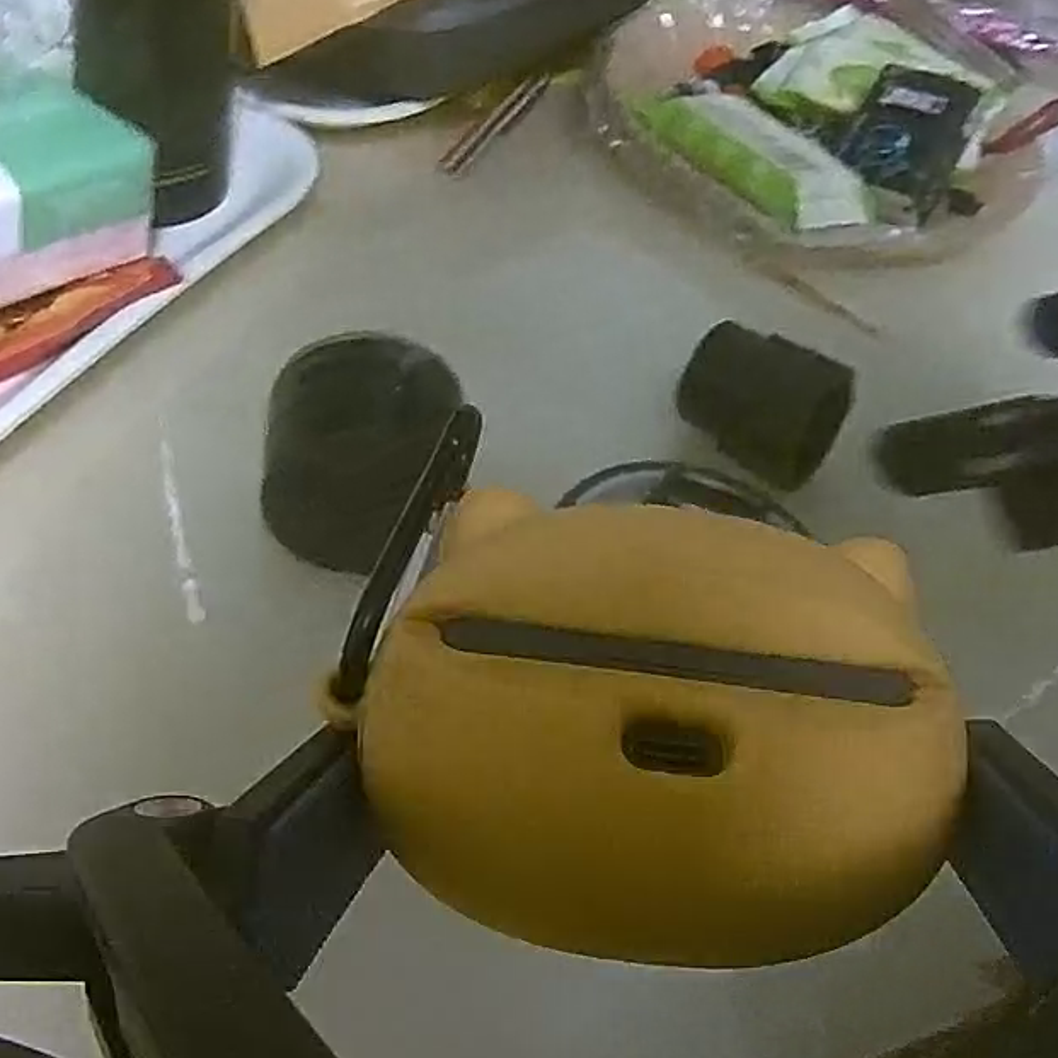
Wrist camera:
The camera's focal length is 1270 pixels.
Of the yellow cat-shaped earbud case and the black hexagonal cap, the camera is farther from the black hexagonal cap.
The black hexagonal cap is approximately 5.5 centimetres in width.
The straight-line distance between the black hexagonal cap near (765,404) and the black round cylinder near (360,435) is 13.7 centimetres.
